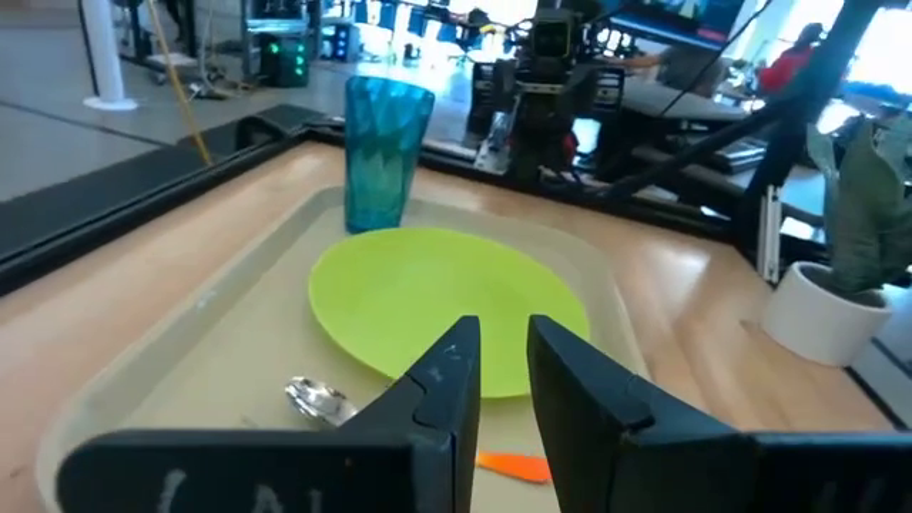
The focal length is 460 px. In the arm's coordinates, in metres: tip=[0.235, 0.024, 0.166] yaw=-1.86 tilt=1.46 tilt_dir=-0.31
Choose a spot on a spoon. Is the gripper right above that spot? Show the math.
Spoon: pixel (321, 403)
Spot straight below the gripper: below the picture
Gap right in the picture ~ -0.065 m
Gap up in the picture ~ 0.118 m
Picture right, in the arm's axes = (cos(yaw), sin(yaw)) = (cos(-1.86), sin(-1.86)) = (-0.285, -0.958)
Picture up, in the arm's axes = (-sin(yaw), cos(yaw)) = (0.958, -0.285)
Move = gap right * picture right + gap up * picture up = -0.065 * (-0.285, -0.958) + 0.118 * (0.958, -0.285) = (0.132, 0.029) m
Goal = tip + move = (0.235, 0.024) + (0.132, 0.029) = (0.367, 0.053) m
Length of the move = sqrt(0.132**2 + 0.029**2) = 0.135 m
Lined up (within 0.02 m)? 0.135 >= 0.02, so no
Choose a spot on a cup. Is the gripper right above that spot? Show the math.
Cup: pixel (388, 104)
Spot straight below the gripper: below the picture
Gap right in the picture ~ -0.080 m
Gap up in the picture ~ 0.370 m
Picture right, in the arm's axes = (cos(yaw), sin(yaw)) = (cos(-1.86), sin(-1.86)) = (-0.285, -0.958)
Picture up, in the arm's axes = (-sin(yaw), cos(yaw)) = (0.958, -0.285)
Move = gap right * picture right + gap up * picture up = -0.080 * (-0.285, -0.958) + 0.370 * (0.958, -0.285) = (0.377, -0.029) m
Goal = tip + move = (0.235, 0.024) + (0.377, -0.029) = (0.612, -0.005) m
Length of the move = sqrt(0.377**2 + (-0.029)**2) = 0.378 m
Lined up (within 0.02 m)? 0.378 >= 0.02, so no
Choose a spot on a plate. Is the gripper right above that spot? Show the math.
Plate: pixel (403, 278)
Spot straight below the gripper: below the picture
Gap right in the picture ~ -0.035 m
Gap up in the picture ~ 0.297 m
Picture right, in the arm's axes = (cos(yaw), sin(yaw)) = (cos(-1.86), sin(-1.86)) = (-0.285, -0.958)
Picture up, in the arm's axes = (-sin(yaw), cos(yaw)) = (0.958, -0.285)
Move = gap right * picture right + gap up * picture up = -0.035 * (-0.285, -0.958) + 0.297 * (0.958, -0.285) = (0.295, -0.051) m
Goal = tip + move = (0.235, 0.024) + (0.295, -0.051) = (0.530, -0.027) m
Length of the move = sqrt(0.295**2 + (-0.051)**2) = 0.299 m
Lined up (within 0.02 m)? 0.299 >= 0.02, so no
